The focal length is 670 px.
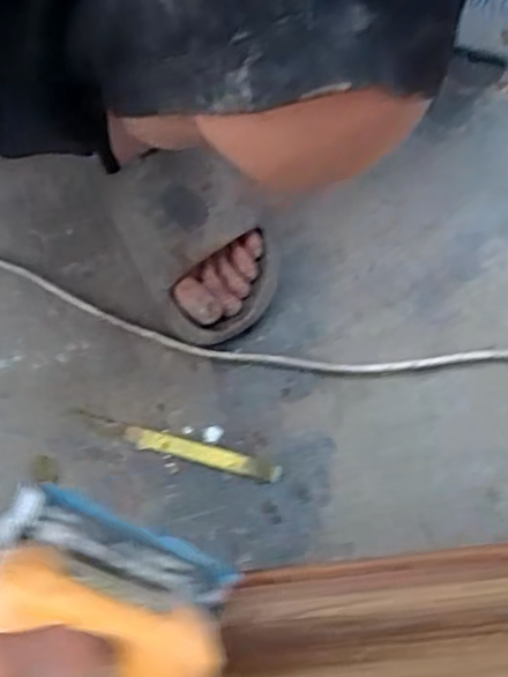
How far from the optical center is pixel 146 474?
0.55 meters

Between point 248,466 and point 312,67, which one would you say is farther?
point 248,466

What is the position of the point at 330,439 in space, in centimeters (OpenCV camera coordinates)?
(6.3, 8.7, 56.7)

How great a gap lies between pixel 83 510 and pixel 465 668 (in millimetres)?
240

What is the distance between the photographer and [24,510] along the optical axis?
0.28m

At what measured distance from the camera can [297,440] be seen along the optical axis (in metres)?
0.56

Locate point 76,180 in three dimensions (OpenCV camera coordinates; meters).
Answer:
(-0.160, -0.136, 0.611)

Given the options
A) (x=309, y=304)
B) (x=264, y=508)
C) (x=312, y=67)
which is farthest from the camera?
(x=309, y=304)

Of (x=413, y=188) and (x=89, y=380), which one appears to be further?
(x=413, y=188)

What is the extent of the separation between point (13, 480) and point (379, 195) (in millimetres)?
409

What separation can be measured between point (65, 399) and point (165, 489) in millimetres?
116

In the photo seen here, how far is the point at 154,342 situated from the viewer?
0.58 m

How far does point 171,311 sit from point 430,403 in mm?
232

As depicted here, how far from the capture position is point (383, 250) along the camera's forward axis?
2.060ft

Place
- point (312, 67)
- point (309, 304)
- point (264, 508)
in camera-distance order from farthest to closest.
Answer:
point (309, 304), point (264, 508), point (312, 67)

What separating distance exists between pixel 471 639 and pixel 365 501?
0.21 metres

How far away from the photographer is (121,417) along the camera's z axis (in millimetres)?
558

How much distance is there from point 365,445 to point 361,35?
1.373 feet

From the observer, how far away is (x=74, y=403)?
55.8cm

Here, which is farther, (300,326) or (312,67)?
(300,326)

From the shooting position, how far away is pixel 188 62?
0.695 ft

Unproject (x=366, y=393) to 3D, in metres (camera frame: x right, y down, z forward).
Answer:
(0.093, 0.050, 0.579)

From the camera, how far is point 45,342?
1.879ft
